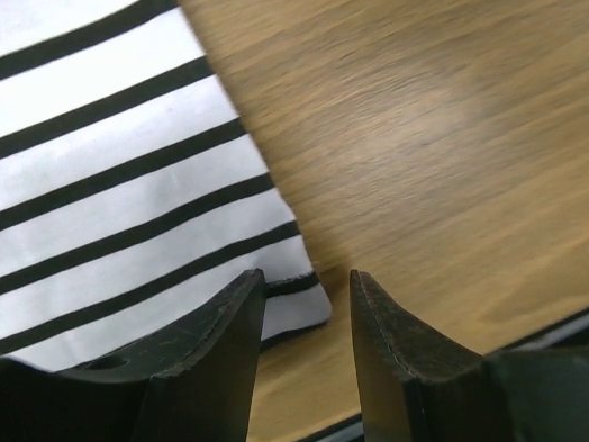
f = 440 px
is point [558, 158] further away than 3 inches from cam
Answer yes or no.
yes
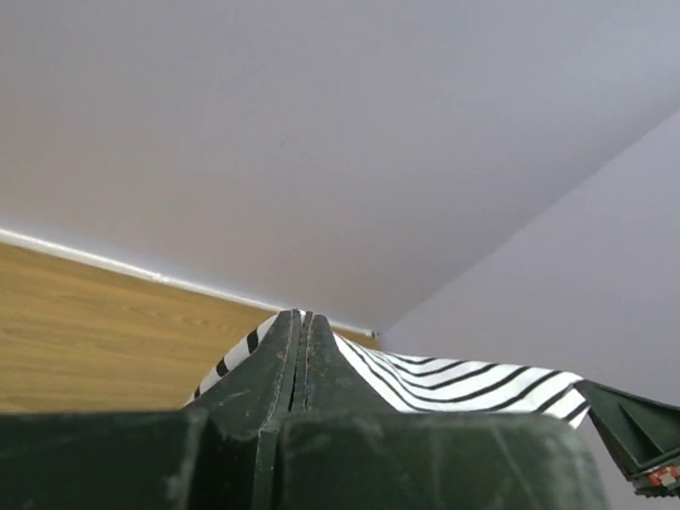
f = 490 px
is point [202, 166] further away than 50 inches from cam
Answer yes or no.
no
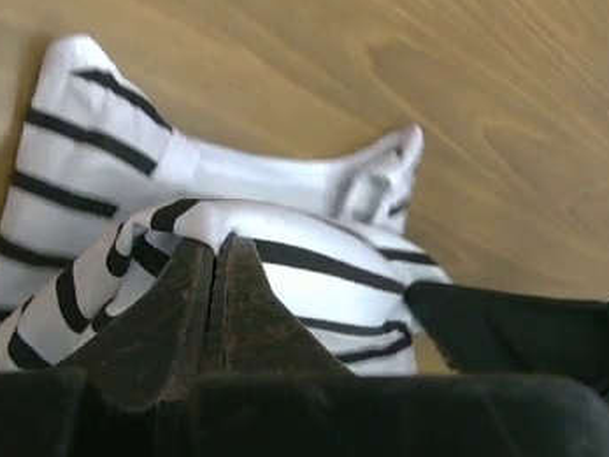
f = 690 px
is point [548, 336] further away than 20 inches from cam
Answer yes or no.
no
